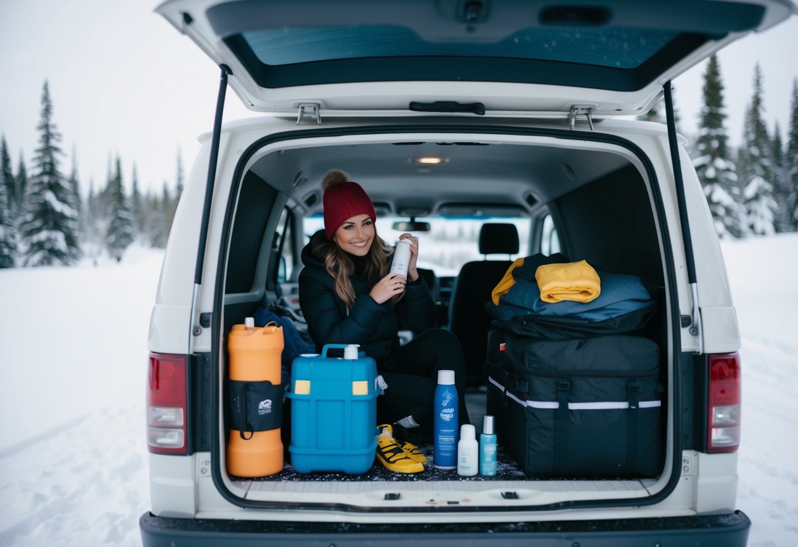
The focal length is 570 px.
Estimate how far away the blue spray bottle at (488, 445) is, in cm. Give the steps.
Opposite edges: (488, 415), (488, 476)
True span across the view ≈ 25.1 cm
Span in the image = 476 - 415 = 61 px
Depth = focal length × true span / span in the image = 570 × 25.1 / 61 = 234.5 cm
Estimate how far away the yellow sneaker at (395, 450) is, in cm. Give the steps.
Opposite edges: (378, 430), (424, 468)
True span across the view ≈ 26.0 cm
Span in the image = √((424 - 378)² + (468 - 430)²) = 60 px
Depth = focal length × true span / span in the image = 570 × 26.0 / 60 = 247.0 cm
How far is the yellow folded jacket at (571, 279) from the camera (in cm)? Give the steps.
Opposite edges: (537, 286), (600, 279)
True span across the view ≈ 26.0 cm
Span in the image = √((600 - 537)² + (286 - 279)²) = 63 px
Depth = focal length × true span / span in the image = 570 × 26.0 / 63 = 235.2 cm
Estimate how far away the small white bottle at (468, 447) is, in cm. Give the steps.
Opposite edges: (468, 424), (467, 476)
True span across the view ≈ 21.3 cm
Span in the image = √((468 - 467)² + (476 - 424)²) = 52 px
Depth = focal length × true span / span in the image = 570 × 21.3 / 52 = 233.5 cm
